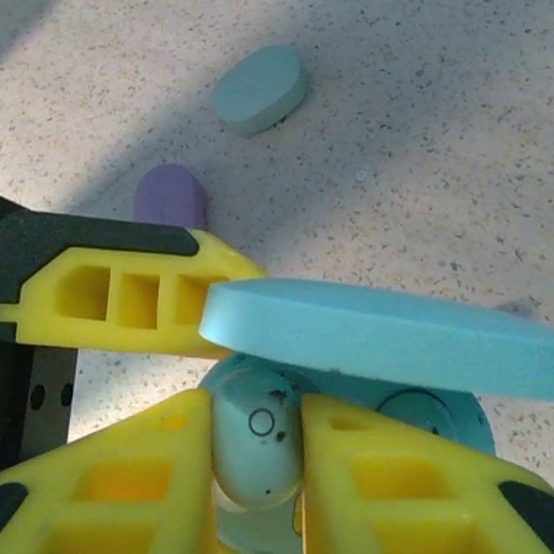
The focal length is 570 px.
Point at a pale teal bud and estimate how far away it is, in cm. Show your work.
Position in the image: (259, 90)
Edge pixels: (221, 120), (299, 61)
Size in the image = √((299 - 221)² + (120 - 61)²) = 98 px
Actual size ≈ 5.8 cm
Depth = focal length × actual size / size in the image = 570 × 5.8 / 98 = 33.7 cm
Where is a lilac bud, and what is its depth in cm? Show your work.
Position in the image: (170, 195)
Edge pixels: (136, 189), (206, 200)
Size in the image = √((206 - 136)² + (200 - 189)²) = 71 px
Actual size ≈ 4.4 cm
Depth = focal length × actual size / size in the image = 570 × 4.4 / 71 = 35.3 cm
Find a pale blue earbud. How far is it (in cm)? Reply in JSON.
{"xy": [256, 436], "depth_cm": 8.3}
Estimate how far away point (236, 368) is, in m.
0.092
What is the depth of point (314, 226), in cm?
32.6
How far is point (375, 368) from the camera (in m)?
0.070
